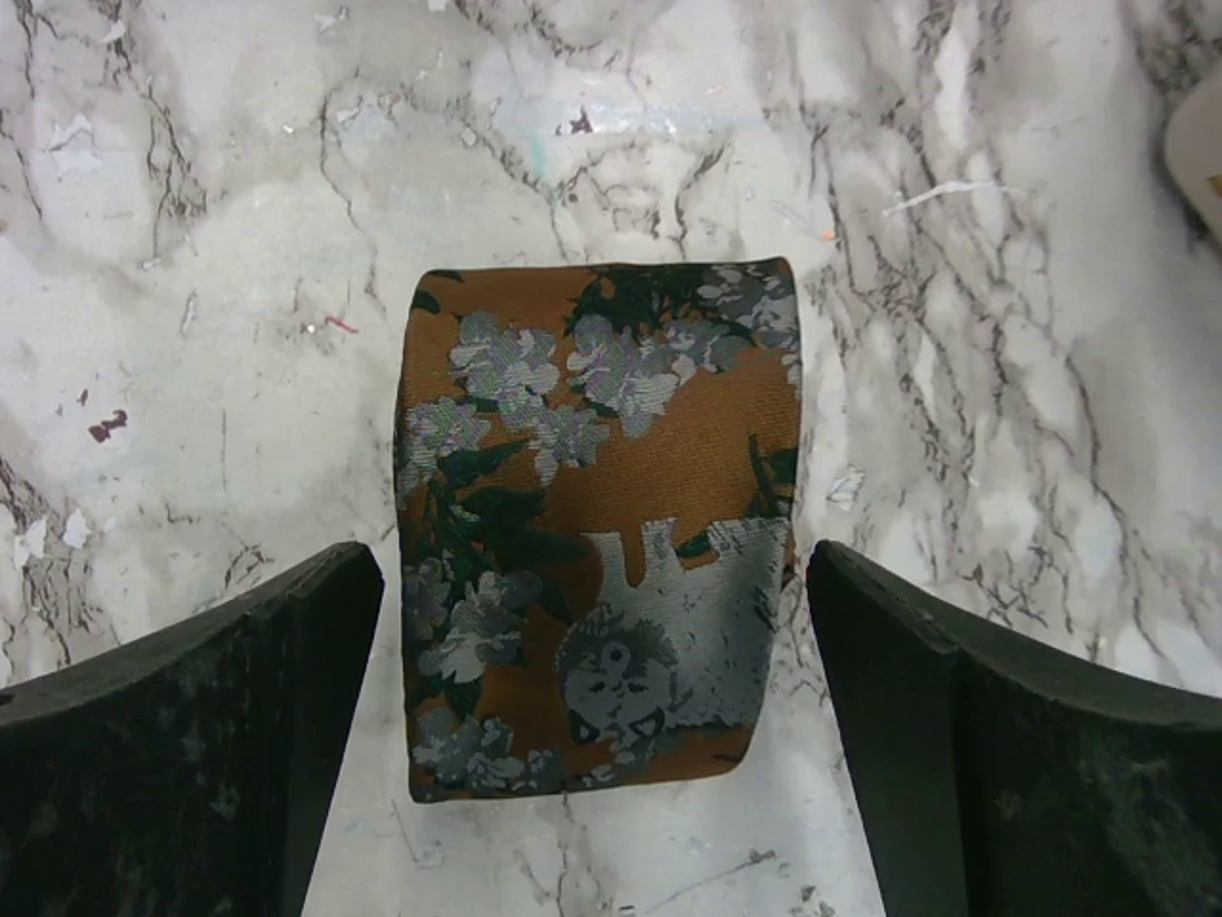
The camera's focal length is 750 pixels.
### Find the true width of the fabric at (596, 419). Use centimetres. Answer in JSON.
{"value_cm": 6.6}

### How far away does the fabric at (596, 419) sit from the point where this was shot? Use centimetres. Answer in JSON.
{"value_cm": 12.8}

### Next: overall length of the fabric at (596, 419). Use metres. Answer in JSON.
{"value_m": 0.100}

